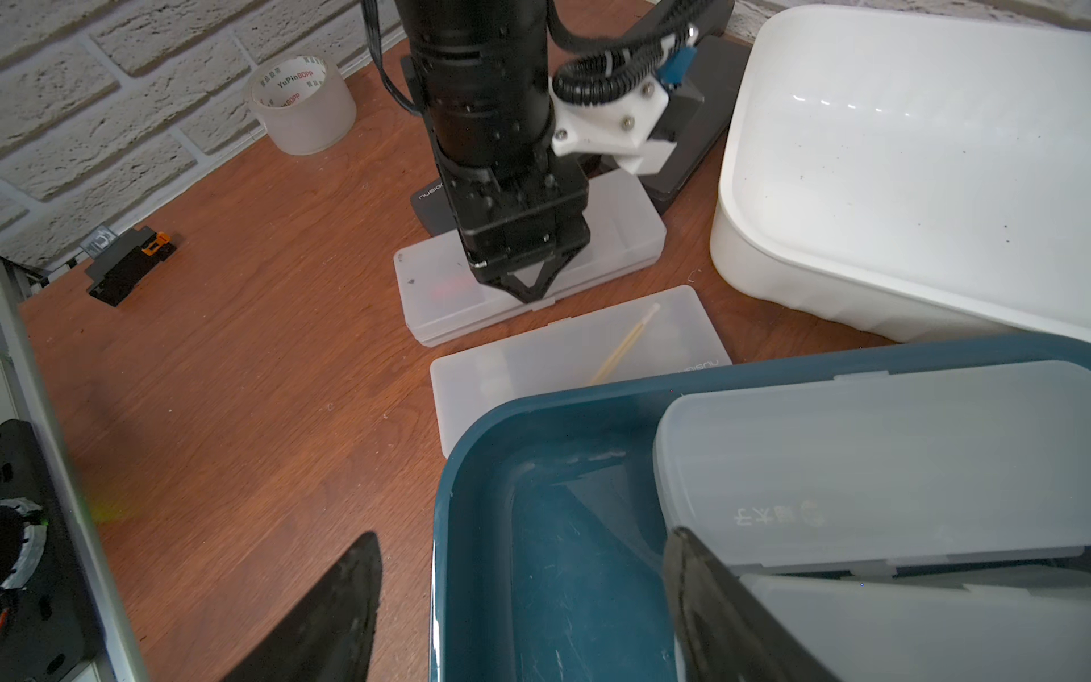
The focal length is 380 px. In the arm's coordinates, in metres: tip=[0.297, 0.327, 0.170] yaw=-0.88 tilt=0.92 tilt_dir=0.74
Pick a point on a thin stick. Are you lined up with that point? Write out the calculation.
Thin stick: pixel (625, 348)
Where the gripper would land if lowered vertically: (546, 543)
Error right in the picture ~ 0.059 m
Error up in the picture ~ 0.116 m
Picture right, in the arm's axes = (cos(yaw), sin(yaw)) = (cos(-0.88), sin(-0.88)) = (0.637, -0.771)
Picture up, in the arm's axes = (-sin(yaw), cos(yaw)) = (0.771, 0.637)
Move = error right * picture right + error up * picture up = 0.059 * (0.637, -0.771) + 0.116 * (0.771, 0.637) = (0.127, 0.028) m
Goal = tip + move = (0.297, 0.327) + (0.127, 0.028) = (0.424, 0.355) m
Length of the move = sqrt(0.127**2 + 0.028**2) = 0.130 m
Lined up (within 0.02 m)? 0.130 >= 0.02, so no
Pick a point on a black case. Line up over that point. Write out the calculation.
Black case: pixel (432, 204)
Where the gripper would land if lowered vertically: (546, 543)
Error right in the picture ~ -0.097 m
Error up in the picture ~ 0.251 m
Picture right, in the arm's axes = (cos(yaw), sin(yaw)) = (cos(-0.88), sin(-0.88)) = (0.637, -0.771)
Picture up, in the arm's axes = (-sin(yaw), cos(yaw)) = (0.771, 0.637)
Move = error right * picture right + error up * picture up = -0.097 * (0.637, -0.771) + 0.251 * (0.771, 0.637) = (0.132, 0.235) m
Goal = tip + move = (0.297, 0.327) + (0.132, 0.235) = (0.429, 0.562) m
Length of the move = sqrt(0.132**2 + 0.235**2) = 0.270 m
Already lined up (within 0.02 m)? 0.270 >= 0.02, so no
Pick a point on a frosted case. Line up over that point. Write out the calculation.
Frosted case: pixel (620, 236)
Where the gripper would land if lowered vertically: (546, 543)
Error right in the picture ~ 0.062 m
Error up in the picture ~ 0.197 m
Picture right, in the arm's axes = (cos(yaw), sin(yaw)) = (cos(-0.88), sin(-0.88)) = (0.637, -0.771)
Picture up, in the arm's axes = (-sin(yaw), cos(yaw)) = (0.771, 0.637)
Move = error right * picture right + error up * picture up = 0.062 * (0.637, -0.771) + 0.197 * (0.771, 0.637) = (0.191, 0.078) m
Goal = tip + move = (0.297, 0.327) + (0.191, 0.078) = (0.488, 0.405) m
Length of the move = sqrt(0.191**2 + 0.078**2) = 0.206 m
Already lined up (within 0.02 m)? 0.206 >= 0.02, so no
